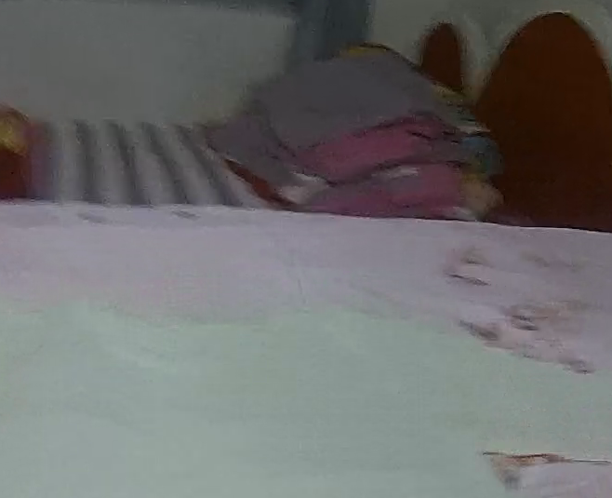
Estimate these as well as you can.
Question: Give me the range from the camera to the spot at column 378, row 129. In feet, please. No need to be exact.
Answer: 6ft

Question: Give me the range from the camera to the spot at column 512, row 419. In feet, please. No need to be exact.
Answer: 2ft

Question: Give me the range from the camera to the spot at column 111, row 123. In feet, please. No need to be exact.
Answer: 7ft

